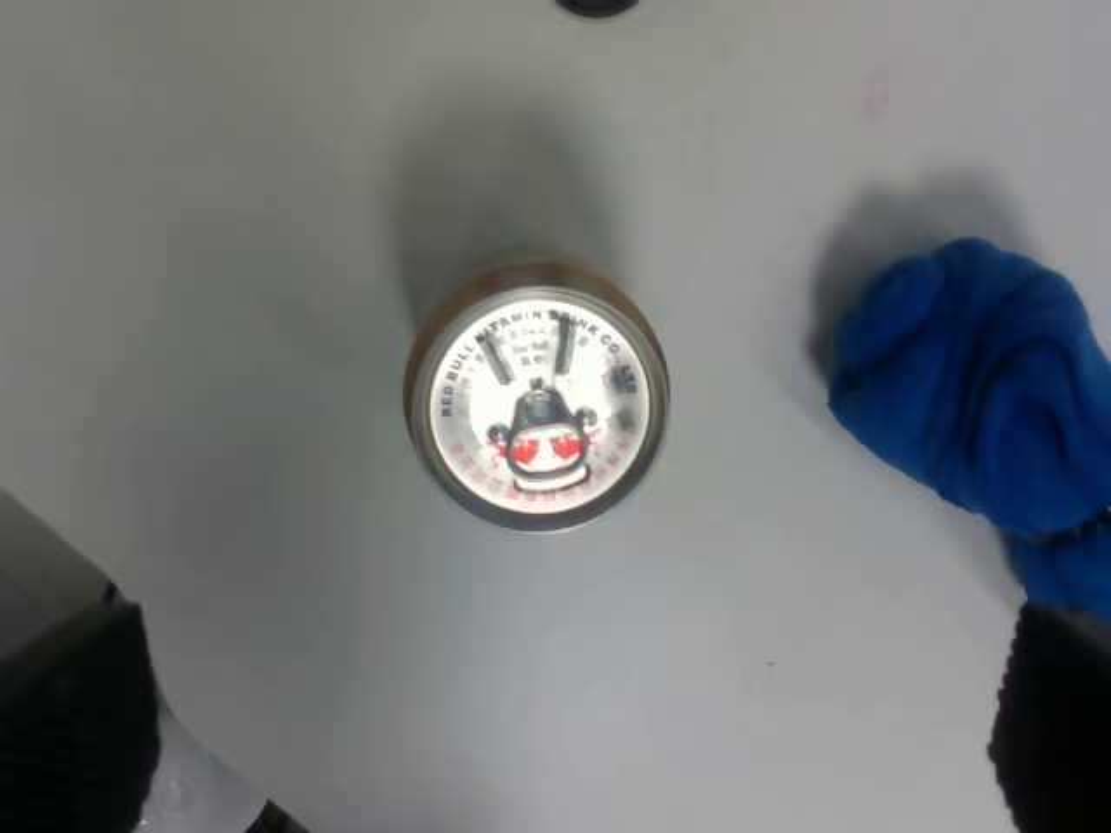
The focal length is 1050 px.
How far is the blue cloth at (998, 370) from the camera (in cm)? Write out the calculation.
Actual size ≈ 6.8 cm
Edge pixels: (936, 488), (1051, 272)
Apparent size = √((1051 - 936)² + (488 - 272)²) = 245 px
Distance from the camera = focal length × actual size / apparent size = 1050 × 6.8 / 245 = 29.1 cm
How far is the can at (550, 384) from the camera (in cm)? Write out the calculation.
Actual size ≈ 6.1 cm
Edge pixels: (444, 491), (632, 303)
Apparent size = √((632 - 444)² + (491 - 303)²) = 266 px
Distance from the camera = focal length × actual size / apparent size = 1050 × 6.1 / 266 = 24.1 cm
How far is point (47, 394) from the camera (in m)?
0.320
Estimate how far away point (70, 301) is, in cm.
31.4
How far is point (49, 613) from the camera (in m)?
0.335
